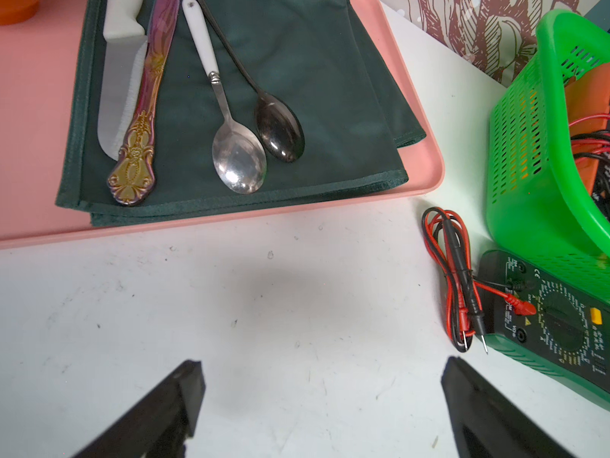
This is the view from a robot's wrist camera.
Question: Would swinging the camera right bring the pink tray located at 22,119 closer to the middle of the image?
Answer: no

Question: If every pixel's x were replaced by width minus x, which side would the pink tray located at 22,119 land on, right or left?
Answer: right

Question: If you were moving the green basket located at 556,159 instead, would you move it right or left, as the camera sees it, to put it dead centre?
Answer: left

